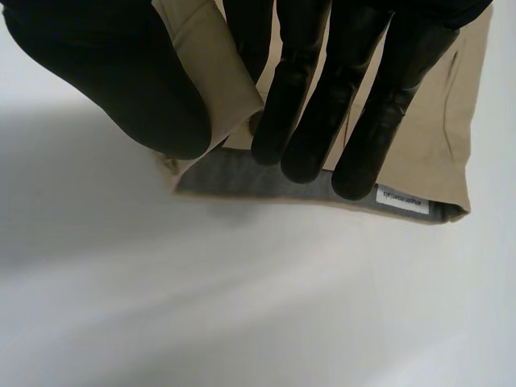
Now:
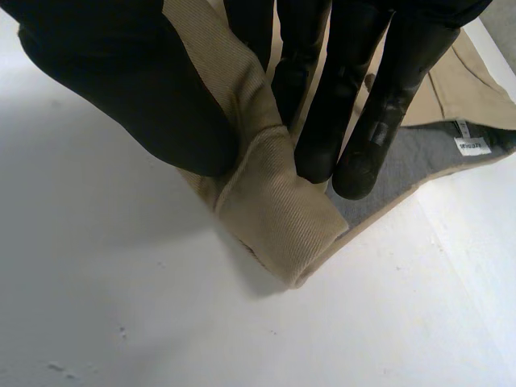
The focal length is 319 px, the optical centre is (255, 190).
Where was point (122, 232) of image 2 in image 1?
[140, 166]
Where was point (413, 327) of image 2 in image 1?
[310, 267]
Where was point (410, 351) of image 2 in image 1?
[302, 280]
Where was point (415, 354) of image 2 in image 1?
[305, 282]
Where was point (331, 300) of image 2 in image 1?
[254, 234]
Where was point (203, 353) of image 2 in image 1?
[168, 237]
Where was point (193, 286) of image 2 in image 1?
[170, 203]
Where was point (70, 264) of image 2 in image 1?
[112, 176]
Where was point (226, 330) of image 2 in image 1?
[183, 230]
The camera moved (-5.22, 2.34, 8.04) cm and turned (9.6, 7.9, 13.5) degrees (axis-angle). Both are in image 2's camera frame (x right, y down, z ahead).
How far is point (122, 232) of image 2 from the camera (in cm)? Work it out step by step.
Same point in image 1: (140, 166)
Lens distortion: small
Corrected for the turn = (140, 166) rotated by (-9.6, -7.9, -13.5) degrees = (90, 254)
Parallax in x = 90 - 122 = -32 px
Pixels from centre = 90 - 255 = -165 px
Depth = (focal length * move right - pixels from centre * move ahead) / parallax = (319 * (-5.22) - (-165) * 8.04) / (-32) = (-1665.18 - (-1326.6)) / (-32) = -338.58 / (-32) = 10.6 cm
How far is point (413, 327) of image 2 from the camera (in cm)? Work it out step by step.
Same point in image 1: (310, 267)
Lens distortion: small
Corrected for the turn = (310, 267) rotated by (-9.6, -7.9, -13.5) degrees = (291, 313)
Parallax in x = 291 - 413 = -122 px
Pixels from centre = 291 - 255 = 36 px
Depth = (focal length * move right - pixels from centre * move ahead) / parallax = (319 * (-5.22) - 36 * 8.04) / (-122) = (-1665.18 - 289.44) / (-122) = -1954.62 / (-122) = 16.0 cm
